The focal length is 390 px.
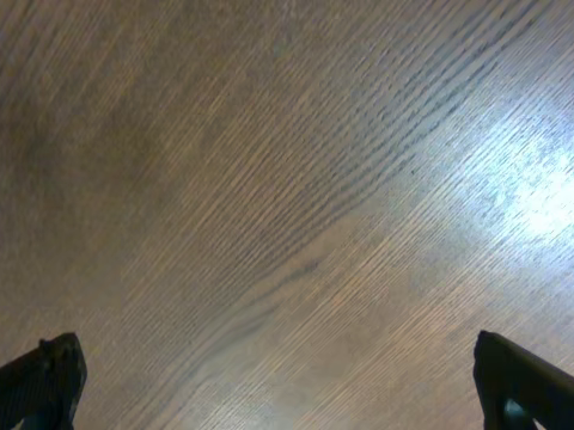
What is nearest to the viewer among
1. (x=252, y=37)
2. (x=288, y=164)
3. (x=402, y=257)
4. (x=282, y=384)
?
(x=252, y=37)

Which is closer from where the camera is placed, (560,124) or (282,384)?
(560,124)

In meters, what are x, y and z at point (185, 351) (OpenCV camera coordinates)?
(-0.062, 0.084, 0.236)

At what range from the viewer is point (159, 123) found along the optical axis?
190mm

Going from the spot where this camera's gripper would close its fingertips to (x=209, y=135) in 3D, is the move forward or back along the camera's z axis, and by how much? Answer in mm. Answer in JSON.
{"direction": "forward", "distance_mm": 99}

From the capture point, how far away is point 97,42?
0.175 m

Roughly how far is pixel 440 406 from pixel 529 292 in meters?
0.097

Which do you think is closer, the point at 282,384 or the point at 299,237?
the point at 299,237

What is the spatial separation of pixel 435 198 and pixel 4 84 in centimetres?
22.6

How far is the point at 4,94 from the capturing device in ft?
0.589

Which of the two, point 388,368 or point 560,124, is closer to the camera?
point 560,124

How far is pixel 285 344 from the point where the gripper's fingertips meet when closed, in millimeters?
151

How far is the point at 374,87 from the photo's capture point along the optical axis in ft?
0.630

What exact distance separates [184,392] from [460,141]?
0.222m

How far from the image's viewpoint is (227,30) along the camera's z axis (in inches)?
7.01

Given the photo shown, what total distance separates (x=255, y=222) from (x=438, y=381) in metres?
0.164

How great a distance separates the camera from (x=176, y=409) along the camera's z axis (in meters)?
0.250

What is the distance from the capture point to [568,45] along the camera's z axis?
0.193m

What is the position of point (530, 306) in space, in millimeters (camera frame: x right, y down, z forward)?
(149, 56, 243)

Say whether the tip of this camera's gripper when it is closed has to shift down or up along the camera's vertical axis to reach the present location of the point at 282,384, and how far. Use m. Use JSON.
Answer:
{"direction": "down", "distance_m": 0.074}

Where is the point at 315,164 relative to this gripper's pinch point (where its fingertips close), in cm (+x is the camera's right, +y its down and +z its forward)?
(1.9, -6.1, 10.8)

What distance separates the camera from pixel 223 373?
24.3 centimetres

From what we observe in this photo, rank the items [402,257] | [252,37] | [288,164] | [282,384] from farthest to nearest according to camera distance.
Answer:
[282,384] → [402,257] → [288,164] → [252,37]

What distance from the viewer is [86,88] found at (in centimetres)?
18.2

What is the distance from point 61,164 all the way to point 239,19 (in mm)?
114

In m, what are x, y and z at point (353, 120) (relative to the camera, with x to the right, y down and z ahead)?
(0.033, -0.048, 0.196)

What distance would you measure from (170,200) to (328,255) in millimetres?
92
